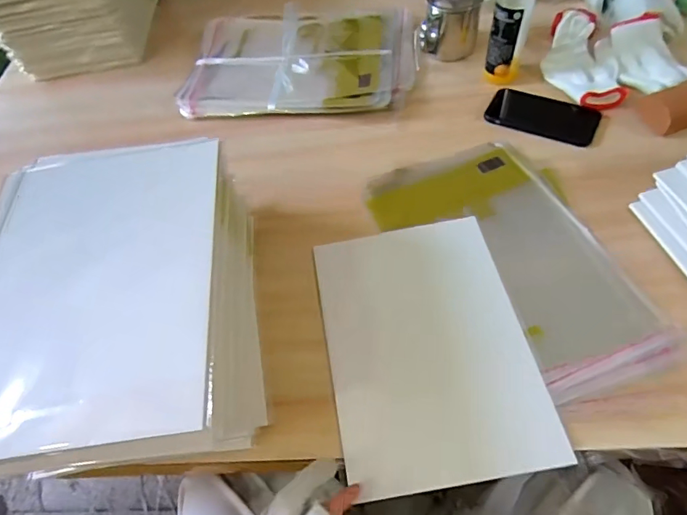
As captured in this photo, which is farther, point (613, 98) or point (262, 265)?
point (613, 98)

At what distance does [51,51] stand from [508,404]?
0.81 meters

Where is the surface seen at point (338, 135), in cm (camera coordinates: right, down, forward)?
(-0.8, -17.9, 66.9)

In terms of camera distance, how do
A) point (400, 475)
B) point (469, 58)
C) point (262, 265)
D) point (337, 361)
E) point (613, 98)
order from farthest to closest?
point (469, 58) → point (613, 98) → point (262, 265) → point (337, 361) → point (400, 475)

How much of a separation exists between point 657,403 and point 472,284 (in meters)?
0.20

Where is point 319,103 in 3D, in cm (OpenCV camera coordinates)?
(-3.8, -23.9, 70.4)

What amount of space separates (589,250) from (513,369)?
0.567ft

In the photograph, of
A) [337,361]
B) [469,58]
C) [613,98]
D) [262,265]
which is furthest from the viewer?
[469,58]

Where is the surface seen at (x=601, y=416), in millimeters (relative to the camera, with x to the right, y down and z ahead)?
(246, 152, 441)

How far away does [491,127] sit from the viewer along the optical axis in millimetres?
653

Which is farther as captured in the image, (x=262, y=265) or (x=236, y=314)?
(x=262, y=265)

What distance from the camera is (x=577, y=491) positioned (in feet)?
1.68

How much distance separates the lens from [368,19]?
0.80 m

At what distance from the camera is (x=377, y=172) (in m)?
0.64

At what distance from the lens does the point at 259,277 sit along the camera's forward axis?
1.819 feet

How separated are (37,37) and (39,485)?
44.20 inches

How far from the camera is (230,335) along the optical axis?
0.43 m

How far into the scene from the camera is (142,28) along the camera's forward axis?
2.824 feet

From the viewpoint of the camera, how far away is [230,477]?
545mm

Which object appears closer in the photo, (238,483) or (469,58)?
(238,483)

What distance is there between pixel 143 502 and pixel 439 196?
110.1 centimetres

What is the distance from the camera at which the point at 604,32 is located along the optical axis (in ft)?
2.42

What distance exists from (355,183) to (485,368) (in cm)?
29.8
